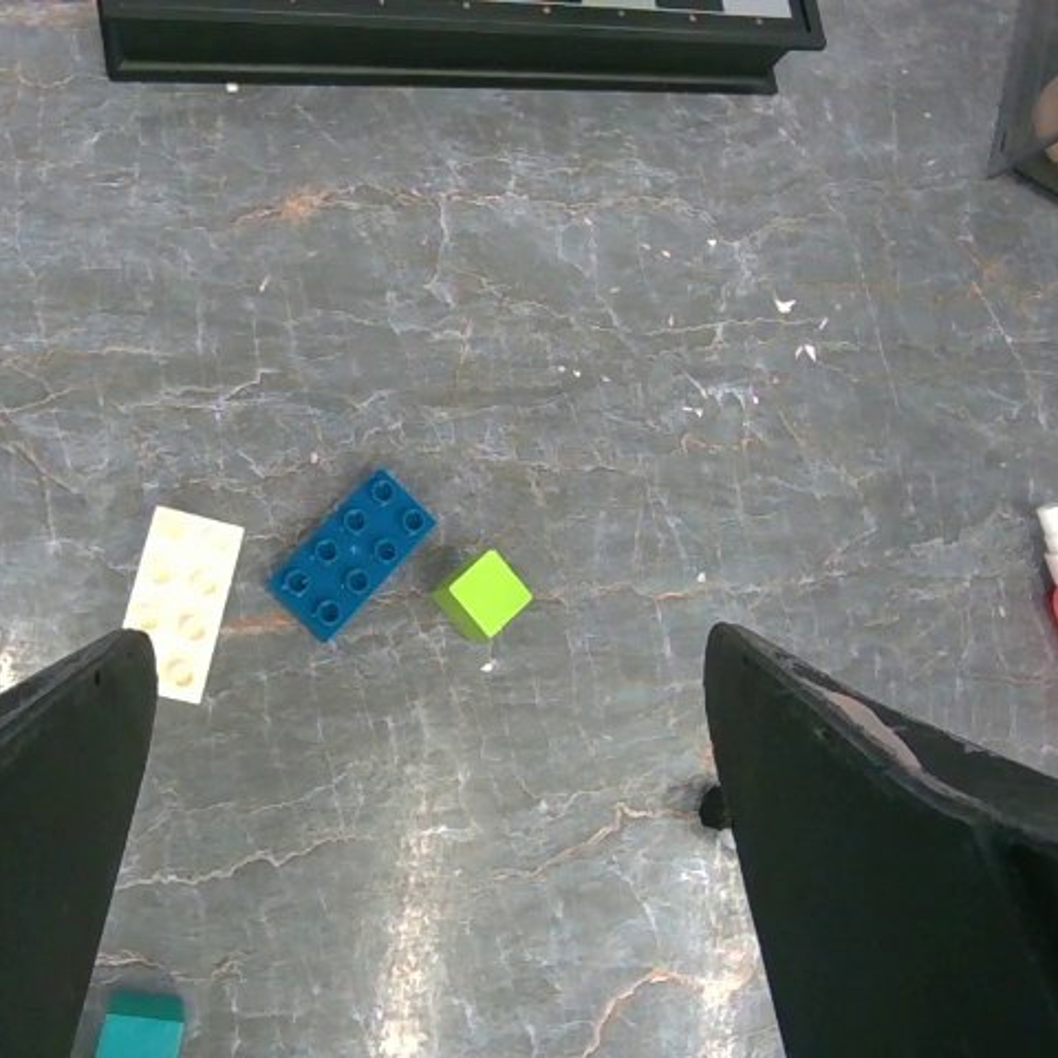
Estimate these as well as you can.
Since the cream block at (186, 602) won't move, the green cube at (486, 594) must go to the left in the image to meet it.
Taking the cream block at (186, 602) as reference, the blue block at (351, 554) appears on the right side in the photo.
